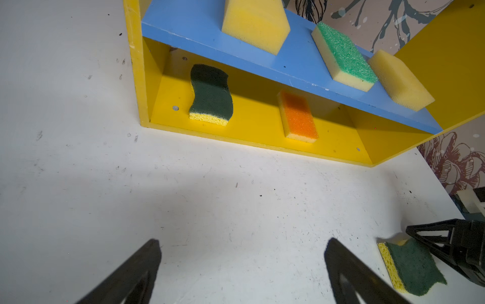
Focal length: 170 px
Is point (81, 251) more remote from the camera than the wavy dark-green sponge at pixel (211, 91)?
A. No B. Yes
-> A
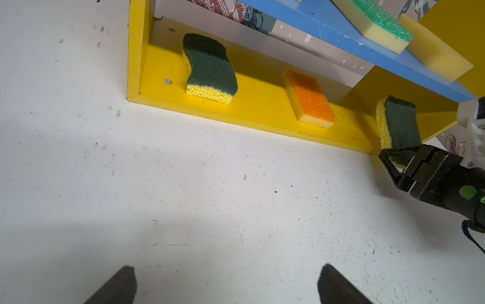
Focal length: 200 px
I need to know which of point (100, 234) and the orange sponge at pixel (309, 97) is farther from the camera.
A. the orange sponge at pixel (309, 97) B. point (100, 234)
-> A
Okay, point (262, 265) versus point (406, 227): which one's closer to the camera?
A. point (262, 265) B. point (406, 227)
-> A
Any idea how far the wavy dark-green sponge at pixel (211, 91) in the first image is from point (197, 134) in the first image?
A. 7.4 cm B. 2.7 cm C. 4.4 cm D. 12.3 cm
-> A
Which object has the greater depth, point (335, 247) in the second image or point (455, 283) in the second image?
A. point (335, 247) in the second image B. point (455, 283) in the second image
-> B
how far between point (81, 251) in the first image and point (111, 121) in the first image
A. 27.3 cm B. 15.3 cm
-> B
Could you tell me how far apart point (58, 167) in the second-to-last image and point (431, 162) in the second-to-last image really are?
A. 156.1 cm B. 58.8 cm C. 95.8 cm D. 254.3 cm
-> C
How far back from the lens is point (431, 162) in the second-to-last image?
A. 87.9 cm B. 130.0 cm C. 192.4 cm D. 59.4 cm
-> D
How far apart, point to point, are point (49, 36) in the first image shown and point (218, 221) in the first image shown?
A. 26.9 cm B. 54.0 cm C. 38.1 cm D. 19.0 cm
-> C
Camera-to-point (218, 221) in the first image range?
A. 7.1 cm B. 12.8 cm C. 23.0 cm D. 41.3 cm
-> C
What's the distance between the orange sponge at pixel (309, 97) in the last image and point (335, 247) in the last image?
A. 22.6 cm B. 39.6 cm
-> A
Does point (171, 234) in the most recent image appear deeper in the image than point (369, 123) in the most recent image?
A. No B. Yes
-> A
